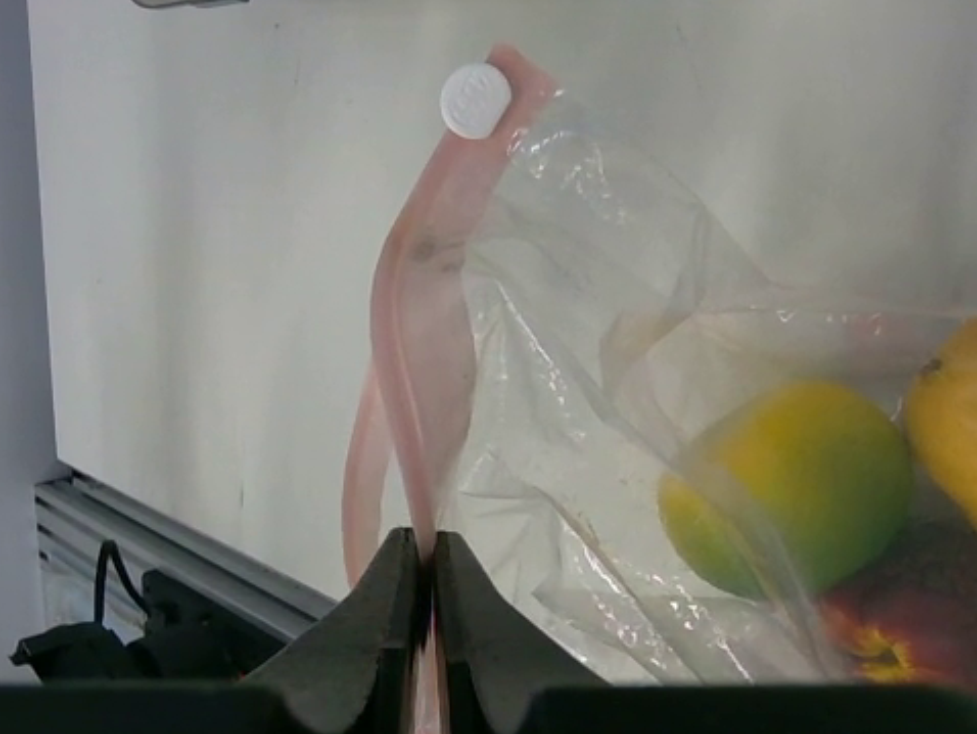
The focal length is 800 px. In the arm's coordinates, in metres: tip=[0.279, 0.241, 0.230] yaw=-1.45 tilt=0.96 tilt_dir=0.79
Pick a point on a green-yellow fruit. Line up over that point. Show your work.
Green-yellow fruit: at (818, 459)
Where the gripper would land: (752, 434)
Offset right in the picture ~ 0.021 m
Offset up in the picture ~ -0.007 m
Picture right, in the arm's axes = (cos(yaw), sin(yaw)) = (cos(-1.45), sin(-1.45)) = (0.121, -0.993)
Picture up, in the arm's axes = (-sin(yaw), cos(yaw)) = (0.993, 0.121)
Move = offset right * picture right + offset up * picture up = 0.021 * (0.121, -0.993) + (-0.007) * (0.993, 0.121) = (-0.004, -0.022) m
New position = tip + move = (0.279, 0.241) + (-0.004, -0.022) = (0.275, 0.219) m
Length of the move = sqrt((-0.004)**2 + (-0.022)**2) = 0.022 m
Already lined up (within 0.02 m)? 0.022 >= 0.02, so no
